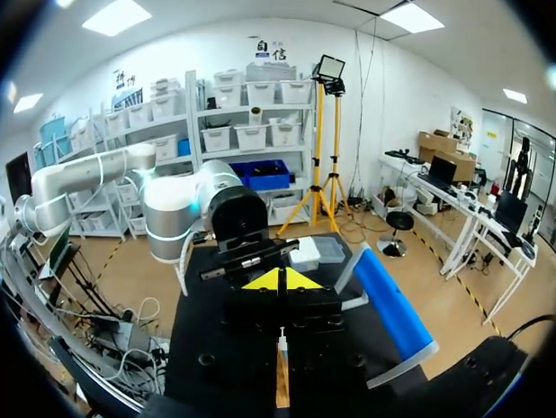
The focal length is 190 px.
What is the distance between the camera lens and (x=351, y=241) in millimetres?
2007

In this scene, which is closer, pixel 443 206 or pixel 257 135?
pixel 257 135

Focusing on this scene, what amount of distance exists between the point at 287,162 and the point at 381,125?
5.026 ft

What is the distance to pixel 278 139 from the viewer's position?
172.6 cm

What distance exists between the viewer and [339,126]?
2.220 m

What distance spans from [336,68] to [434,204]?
7.997ft

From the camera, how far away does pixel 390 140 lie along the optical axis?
2.412 meters

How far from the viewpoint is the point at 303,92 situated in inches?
60.77

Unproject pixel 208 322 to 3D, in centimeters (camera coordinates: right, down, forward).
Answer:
(-22.0, 35.9, 49.1)

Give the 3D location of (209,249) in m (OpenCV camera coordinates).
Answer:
(-0.312, 0.187, 0.809)

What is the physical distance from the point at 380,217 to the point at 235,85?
239.0 cm

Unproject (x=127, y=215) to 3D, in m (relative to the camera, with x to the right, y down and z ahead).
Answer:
(-1.949, 0.111, 1.884)

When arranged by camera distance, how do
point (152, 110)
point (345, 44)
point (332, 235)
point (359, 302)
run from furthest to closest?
point (345, 44)
point (152, 110)
point (332, 235)
point (359, 302)

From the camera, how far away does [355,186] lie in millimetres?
2675

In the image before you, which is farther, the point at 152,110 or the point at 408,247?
the point at 408,247

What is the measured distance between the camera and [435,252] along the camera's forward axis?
1.592m

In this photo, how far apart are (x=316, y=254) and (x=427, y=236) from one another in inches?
84.68

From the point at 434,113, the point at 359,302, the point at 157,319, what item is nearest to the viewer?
the point at 359,302

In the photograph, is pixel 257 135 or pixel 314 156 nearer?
pixel 257 135

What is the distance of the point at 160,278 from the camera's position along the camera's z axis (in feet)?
4.968

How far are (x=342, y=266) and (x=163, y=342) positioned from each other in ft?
4.250

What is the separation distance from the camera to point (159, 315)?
115.7 centimetres

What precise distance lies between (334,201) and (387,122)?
153.1cm
